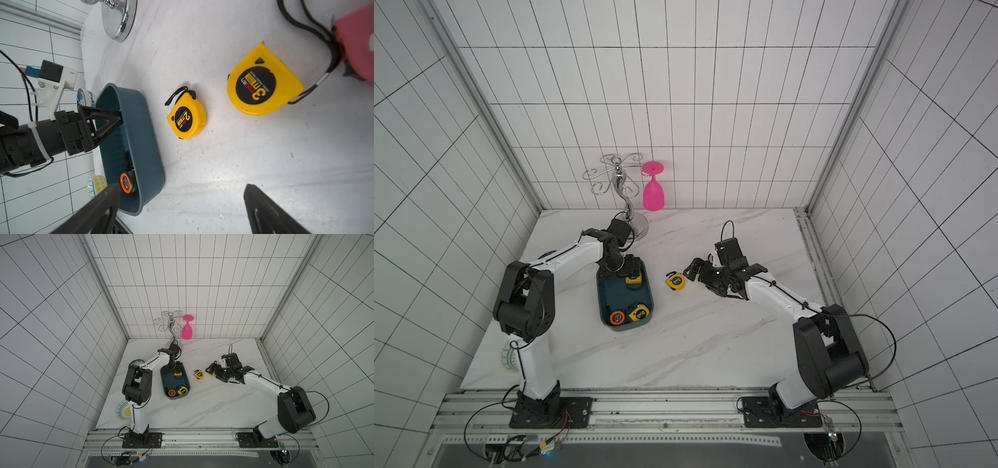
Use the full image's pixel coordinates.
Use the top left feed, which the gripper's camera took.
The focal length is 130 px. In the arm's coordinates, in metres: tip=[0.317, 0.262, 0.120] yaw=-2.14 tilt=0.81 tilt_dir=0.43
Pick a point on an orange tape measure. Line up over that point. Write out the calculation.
Orange tape measure: at (126, 182)
Spot straight below the gripper: (234, 154)
Error right in the picture ≈ -0.239 m
Error up in the picture ≈ -0.108 m
Picture right, in the arm's axes = (cos(yaw), sin(yaw)) = (cos(-2.14), sin(-2.14)) = (-0.539, -0.842)
Picture up, in the arm's axes = (-sin(yaw), cos(yaw)) = (0.842, -0.539)
Move = error right × picture right + error up × picture up = -0.239 × (-0.539, -0.842) + (-0.108) × (0.842, -0.539) = (0.038, 0.259) m
Goal = tip + move = (0.317, 0.262) + (0.038, 0.259) = (0.355, 0.521) m
Length of the move = √(0.038² + 0.259²) = 0.262 m
Already lined up (within 0.02 m)? 0.262 ≥ 0.02, so no
